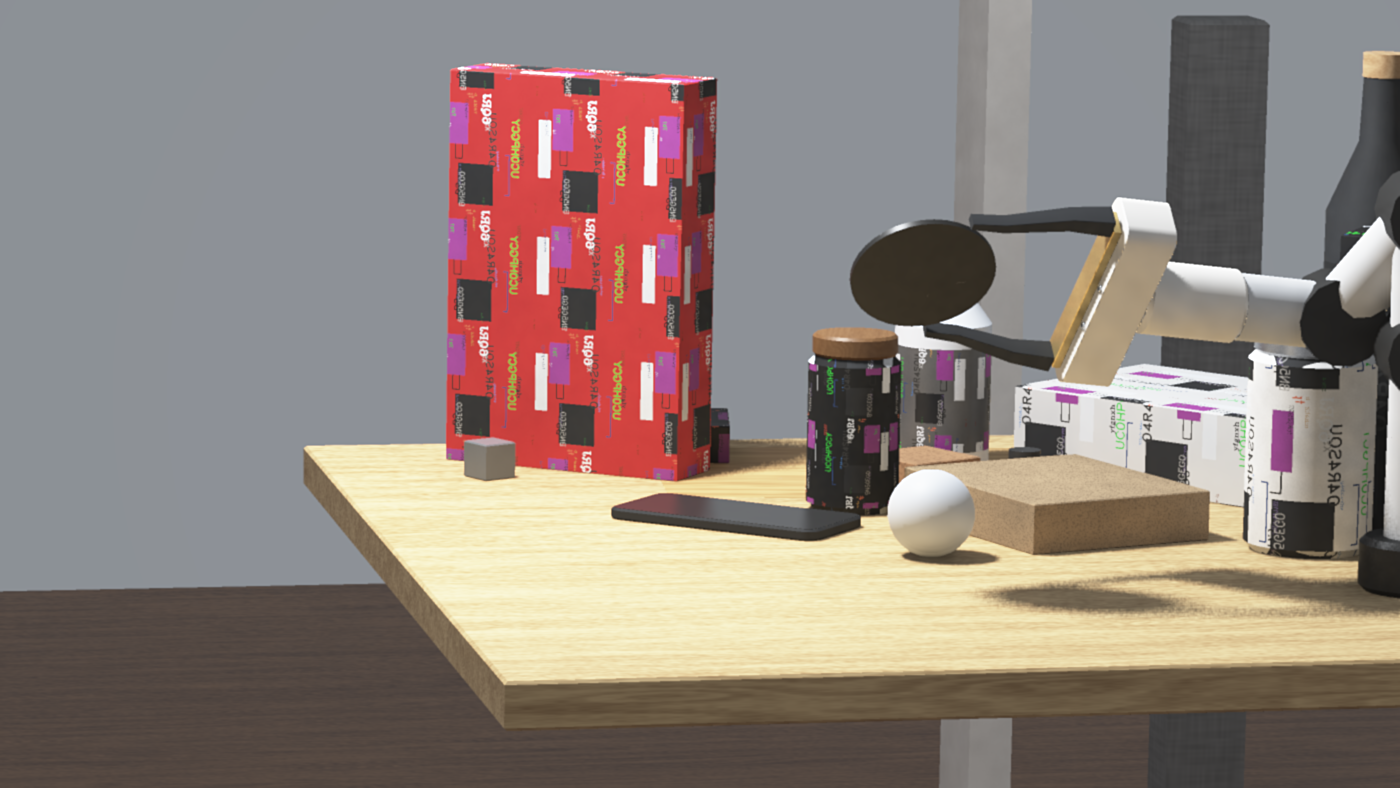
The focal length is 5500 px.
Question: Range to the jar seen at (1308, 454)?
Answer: 3.61 metres

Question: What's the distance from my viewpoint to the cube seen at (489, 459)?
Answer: 3.86 metres

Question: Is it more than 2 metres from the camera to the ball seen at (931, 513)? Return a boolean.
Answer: true

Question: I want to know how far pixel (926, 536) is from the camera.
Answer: 3.58 metres

